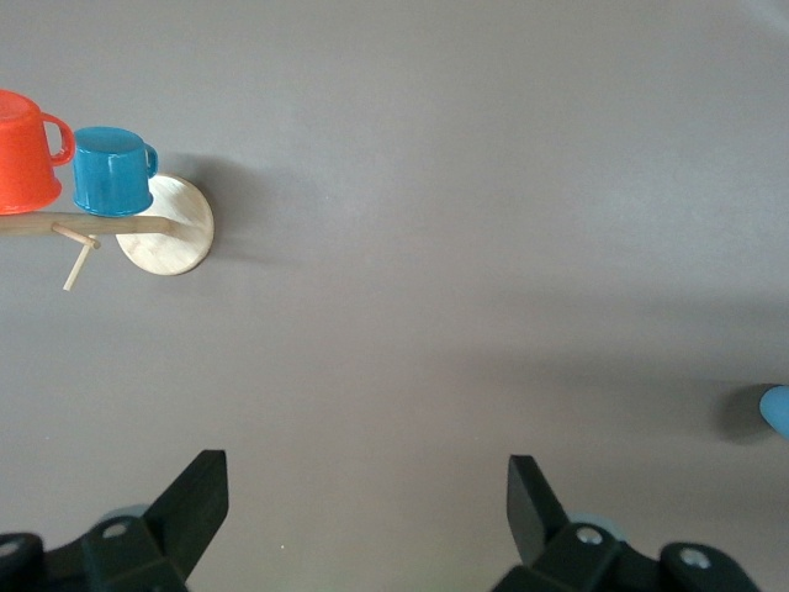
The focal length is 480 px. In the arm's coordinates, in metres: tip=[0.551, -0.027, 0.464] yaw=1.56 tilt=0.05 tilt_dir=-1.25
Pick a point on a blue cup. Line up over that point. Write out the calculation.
Blue cup: at (116, 163)
Where the gripper would land: (408, 311)
Offset right in the image ≈ -0.279 m
Offset up in the image ≈ 0.170 m
Image right, in the arm's axes = (cos(yaw), sin(yaw)) = (cos(1.56), sin(1.56)) = (0.011, 1.000)
Image up, in the arm's axes = (-sin(yaw), cos(yaw)) = (-1.000, 0.011)
Move = offset right * image right + offset up * image up = -0.279 * (0.011, 1.000) + 0.170 * (-1.000, 0.011) = (-0.173, -0.277) m
New position = tip + move = (0.551, -0.027) + (-0.173, -0.277) = (0.378, -0.304) m
Length of the move = sqrt((-0.173)^2 + (-0.277)^2) = 0.327 m
Already lined up (within 0.02 m)? 0.327 >= 0.02, so no
